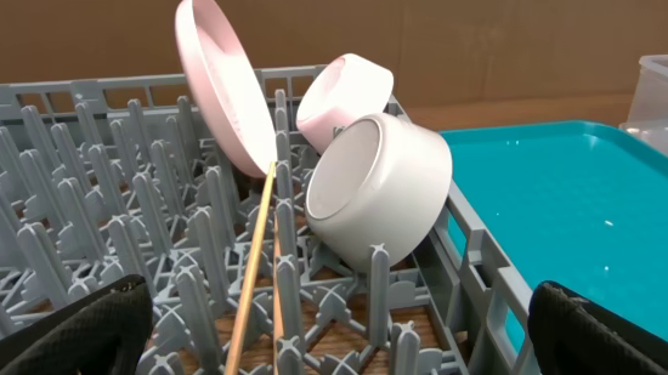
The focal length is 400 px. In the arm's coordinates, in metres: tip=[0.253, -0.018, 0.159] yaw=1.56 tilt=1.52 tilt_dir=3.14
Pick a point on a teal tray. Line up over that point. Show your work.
Teal tray: at (606, 221)
Going straight down, the gripper lands: below the image
Gap right in the image ≈ 0.253 m
Gap up in the image ≈ 0.233 m
Image right, in the arm's axes = (cos(yaw), sin(yaw)) = (cos(1.56), sin(1.56)) = (0.011, 1.000)
Image up, in the arm's axes = (-sin(yaw), cos(yaw)) = (-1.000, 0.011)
Move = gap right × image right + gap up × image up = 0.253 × (0.011, 1.000) + 0.233 × (-1.000, 0.011) = (-0.230, 0.256) m
New position = tip + move = (0.253, -0.018) + (-0.230, 0.256) = (0.023, 0.238) m
Distance to move = √((-0.230)² + 0.256²) = 0.344 m
Already lined up (within 0.02 m)? 0.344 ≥ 0.02, so no
